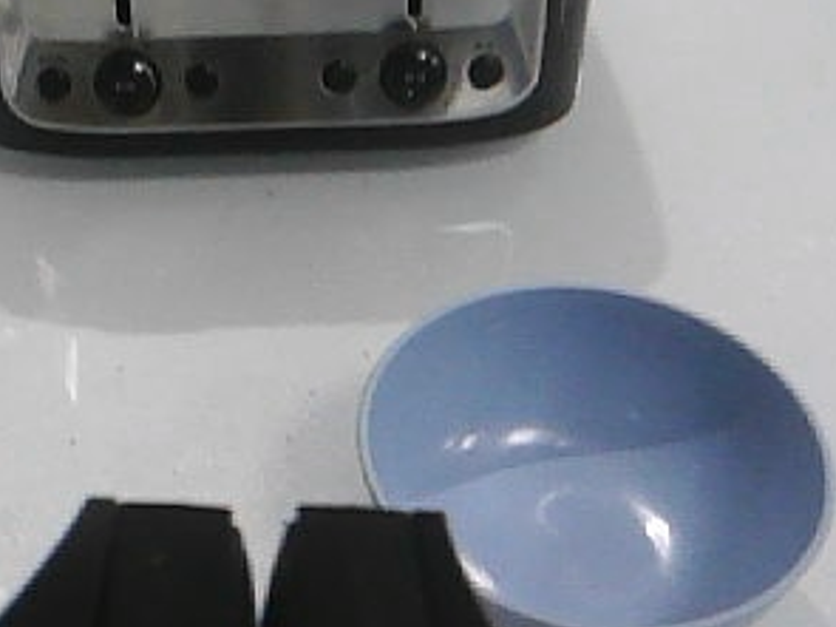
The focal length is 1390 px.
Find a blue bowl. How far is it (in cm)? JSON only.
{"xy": [624, 475], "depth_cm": 45.6}
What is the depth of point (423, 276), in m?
0.540
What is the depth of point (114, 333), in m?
0.520
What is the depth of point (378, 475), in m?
0.420
